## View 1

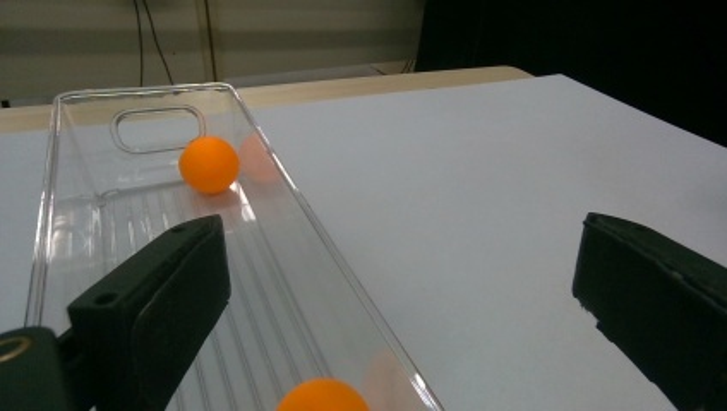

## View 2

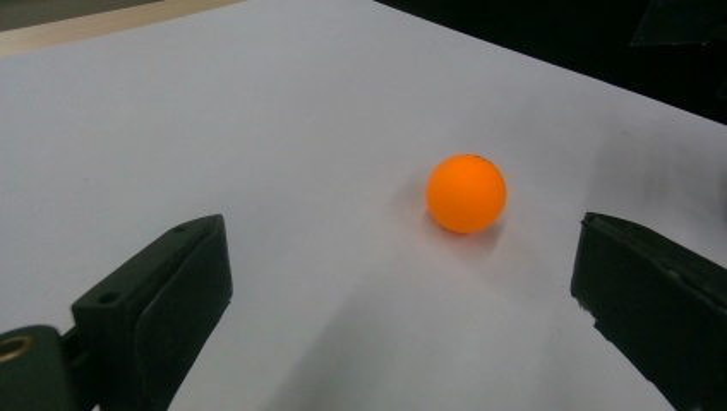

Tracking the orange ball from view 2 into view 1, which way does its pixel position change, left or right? left
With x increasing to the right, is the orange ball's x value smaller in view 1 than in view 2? yes
